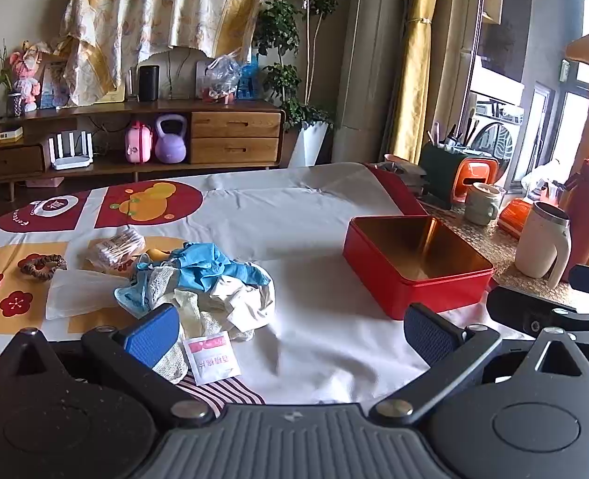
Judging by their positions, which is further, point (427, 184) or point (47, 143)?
point (47, 143)

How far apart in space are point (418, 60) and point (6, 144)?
2.354 meters

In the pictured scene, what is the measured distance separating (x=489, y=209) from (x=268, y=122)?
1.424m

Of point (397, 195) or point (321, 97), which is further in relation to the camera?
point (321, 97)

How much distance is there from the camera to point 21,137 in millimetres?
1458

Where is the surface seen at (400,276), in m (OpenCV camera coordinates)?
(0.134, 0.048, 0.431)

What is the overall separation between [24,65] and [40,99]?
0.813 ft

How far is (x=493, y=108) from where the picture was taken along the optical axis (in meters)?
1.969

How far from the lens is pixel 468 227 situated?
75.5 centimetres

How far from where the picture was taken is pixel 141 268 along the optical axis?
0.409 meters

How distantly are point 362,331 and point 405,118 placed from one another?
170.5 centimetres

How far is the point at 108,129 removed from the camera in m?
1.837

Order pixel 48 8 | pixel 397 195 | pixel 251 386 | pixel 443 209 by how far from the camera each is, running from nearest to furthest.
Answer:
pixel 251 386
pixel 397 195
pixel 443 209
pixel 48 8

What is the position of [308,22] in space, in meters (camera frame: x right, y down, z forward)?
(0.087, -1.256, 1.755)

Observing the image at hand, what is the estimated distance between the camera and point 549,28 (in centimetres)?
185.9

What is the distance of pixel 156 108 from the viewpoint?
65.23 inches

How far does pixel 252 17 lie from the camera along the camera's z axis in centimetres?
171.2

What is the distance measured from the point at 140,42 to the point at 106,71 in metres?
0.256

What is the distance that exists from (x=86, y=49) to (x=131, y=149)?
0.650 metres

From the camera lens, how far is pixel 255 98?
206.7 cm

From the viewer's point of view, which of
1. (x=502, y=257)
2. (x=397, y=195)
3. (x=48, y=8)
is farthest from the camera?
(x=48, y=8)

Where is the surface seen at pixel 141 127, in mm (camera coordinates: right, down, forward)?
(-825, -594, 1691)

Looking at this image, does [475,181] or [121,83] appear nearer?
[475,181]
